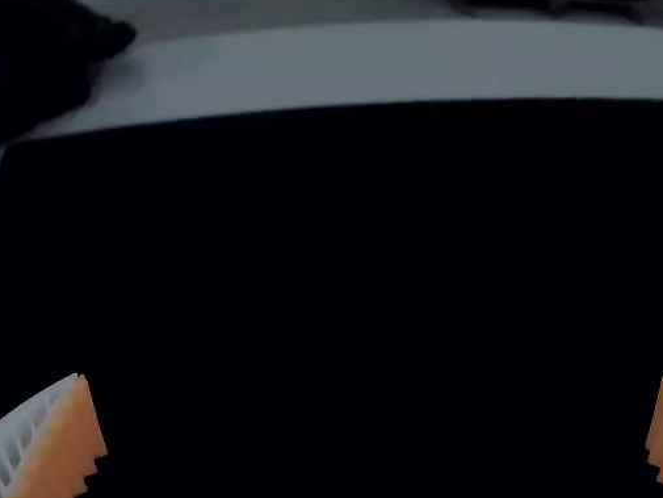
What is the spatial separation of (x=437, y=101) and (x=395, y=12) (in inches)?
94.93

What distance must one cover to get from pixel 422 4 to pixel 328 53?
237.5 centimetres

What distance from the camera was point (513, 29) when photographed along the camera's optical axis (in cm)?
101.7

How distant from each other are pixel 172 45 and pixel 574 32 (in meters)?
0.607

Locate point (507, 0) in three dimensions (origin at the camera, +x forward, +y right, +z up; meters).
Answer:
(3.142, 0.808, 1.179)

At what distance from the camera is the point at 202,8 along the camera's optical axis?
3.080 m

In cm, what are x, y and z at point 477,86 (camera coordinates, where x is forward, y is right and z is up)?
(85.7, 17.7, 20.1)

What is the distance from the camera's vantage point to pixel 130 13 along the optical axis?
307.4 cm

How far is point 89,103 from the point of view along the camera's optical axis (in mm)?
831

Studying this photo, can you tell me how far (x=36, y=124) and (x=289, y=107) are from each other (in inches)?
11.99

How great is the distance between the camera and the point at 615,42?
3.323 feet

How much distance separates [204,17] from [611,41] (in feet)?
7.600

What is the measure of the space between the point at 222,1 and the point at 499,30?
7.909 ft

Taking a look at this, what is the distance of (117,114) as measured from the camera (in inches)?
31.62

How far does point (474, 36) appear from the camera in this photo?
984mm

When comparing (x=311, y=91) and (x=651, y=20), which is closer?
(x=311, y=91)

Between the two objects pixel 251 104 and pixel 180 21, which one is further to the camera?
pixel 180 21

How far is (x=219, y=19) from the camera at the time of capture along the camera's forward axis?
295.8 cm

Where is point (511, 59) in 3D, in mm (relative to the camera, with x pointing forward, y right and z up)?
(924, 239, 258)

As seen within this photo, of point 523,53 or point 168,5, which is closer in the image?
point 523,53

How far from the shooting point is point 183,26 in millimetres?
2903
